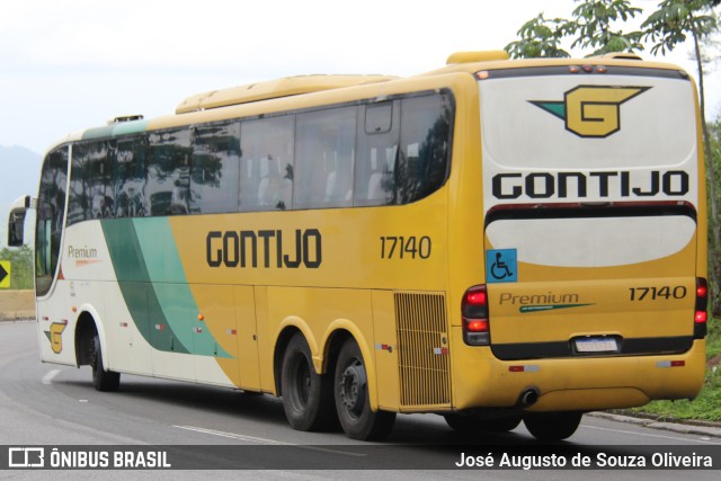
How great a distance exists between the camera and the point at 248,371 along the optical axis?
1797 cm

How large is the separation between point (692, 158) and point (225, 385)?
6.85 metres

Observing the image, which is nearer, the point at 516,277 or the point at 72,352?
the point at 516,277

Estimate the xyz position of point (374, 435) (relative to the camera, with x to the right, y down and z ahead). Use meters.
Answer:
(0.14, 1.96, 15.38)

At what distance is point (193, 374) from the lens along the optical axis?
19.4 m

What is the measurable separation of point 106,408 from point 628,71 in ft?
28.0

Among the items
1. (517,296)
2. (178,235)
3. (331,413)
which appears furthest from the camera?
(178,235)

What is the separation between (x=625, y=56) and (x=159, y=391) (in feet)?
34.4

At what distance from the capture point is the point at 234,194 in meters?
18.1

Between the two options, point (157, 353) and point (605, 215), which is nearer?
point (605, 215)

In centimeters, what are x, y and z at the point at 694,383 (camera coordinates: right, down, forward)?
(309, 132, 1415)

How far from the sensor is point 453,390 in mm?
13664

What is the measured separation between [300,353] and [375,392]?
1974 millimetres

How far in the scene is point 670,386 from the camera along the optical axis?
46.3 feet

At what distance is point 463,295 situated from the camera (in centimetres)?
1347

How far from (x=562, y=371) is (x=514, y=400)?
20.3 inches

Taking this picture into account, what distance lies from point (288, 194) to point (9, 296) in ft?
96.5

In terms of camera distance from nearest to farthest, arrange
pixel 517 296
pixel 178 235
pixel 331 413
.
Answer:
1. pixel 517 296
2. pixel 331 413
3. pixel 178 235

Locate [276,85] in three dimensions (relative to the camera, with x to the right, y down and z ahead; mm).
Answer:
(-979, -1813, 17844)

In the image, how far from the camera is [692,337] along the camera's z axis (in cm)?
1425

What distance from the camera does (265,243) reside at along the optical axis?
17359mm

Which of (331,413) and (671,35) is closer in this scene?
(331,413)

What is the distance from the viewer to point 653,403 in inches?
739
